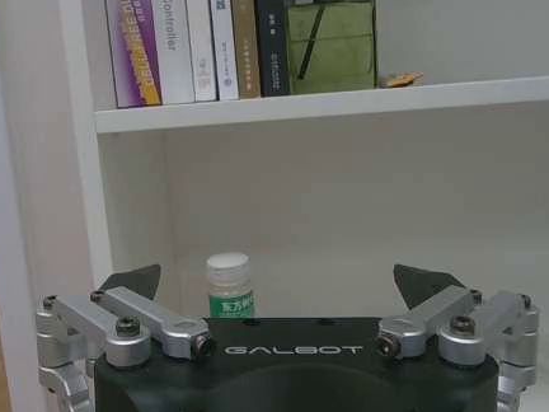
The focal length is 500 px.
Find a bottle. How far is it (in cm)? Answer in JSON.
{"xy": [226, 270], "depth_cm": 44.4}
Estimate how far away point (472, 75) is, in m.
0.62
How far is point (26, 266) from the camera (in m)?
0.69
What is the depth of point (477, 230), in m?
0.65
